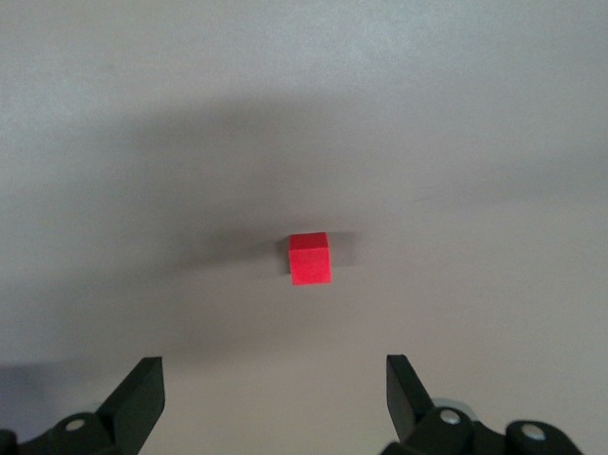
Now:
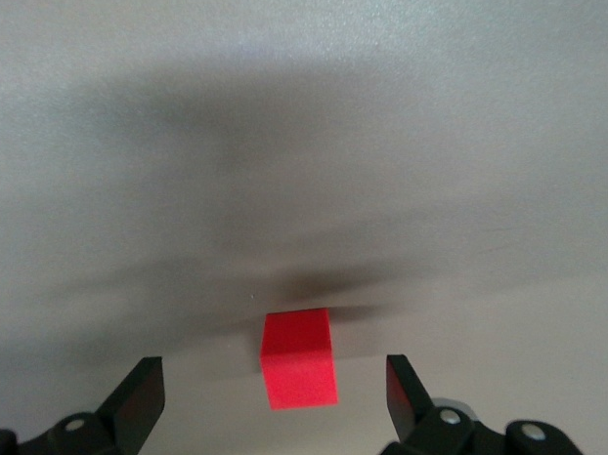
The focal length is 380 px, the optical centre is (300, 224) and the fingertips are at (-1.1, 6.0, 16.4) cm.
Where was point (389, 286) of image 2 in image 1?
[363, 219]
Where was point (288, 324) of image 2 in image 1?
[303, 237]
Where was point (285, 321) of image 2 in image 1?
[301, 236]
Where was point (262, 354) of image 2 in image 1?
[290, 248]
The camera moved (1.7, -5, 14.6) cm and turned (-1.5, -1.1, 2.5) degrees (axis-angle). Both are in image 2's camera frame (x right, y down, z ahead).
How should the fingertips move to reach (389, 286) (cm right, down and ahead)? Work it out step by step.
Match in image 1: (363, 219)
Lens distortion: small
Without the rotation = (363, 219) rotated by (1.5, 1.1, -2.5) degrees = (370, 206)
Shift in y = 206 − 286 = -80 px
Pixels from centre = 206 − 224 = -18 px
Depth = (focal length × move down − pixels from centre × move ahead) / shift = (380 × (-5) − (-18) × 14.6) / (-80) = (-1900 − (-262.8)) / (-80) = -1637.2 / (-80) = 20.5 cm
Right of the camera = (x − centre x) × depth / focal length = (389 − 300) × 20.5 / 380 = 4.8 cm
Down from the camera = (y − centre y) × depth / focal length = (286 − 224) × 20.5 / 380 = 3.3 cm
From the fingertips = (right, down, depth) − fingertips = (4.8, 3.3, 20.5) − (-1.1, 6.0, 16.4) = (5.9, -2.7, 4.1) cm
Would the fingertips close on that exact spot? no
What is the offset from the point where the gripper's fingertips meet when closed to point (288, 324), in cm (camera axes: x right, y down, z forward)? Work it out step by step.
Match in image 1: (303, 237)
Lens distortion: small
Without the rotation = (303, 237) rotated by (1.5, 1.1, -2.5) degrees = (311, 227)
Shift in y = 227 − 324 = -97 px
Pixels from centre = 227 − 224 = 3 px
Depth = (focal length × move down − pixels from centre × move ahead) / shift = (380 × (-5) − 3 × 14.6) / (-97) = (-1900 − 43.8) / (-97) = -1943.8 / (-97) = 20.0 cm
Right of the camera = (x − centre x) × depth / focal length = (288 − 300) × 20.0 / 380 = -0.6 cm
Down from the camera = (y − centre y) × depth / focal length = (324 − 224) × 20.0 / 380 = 5.3 cm
From the fingertips = (right, down, depth) − fingertips = (-0.6, 5.3, 20.0) − (-1.1, 6.0, 16.4) = (0.5, -0.7, 3.6) cm
Would the fingertips close on that exact spot? no
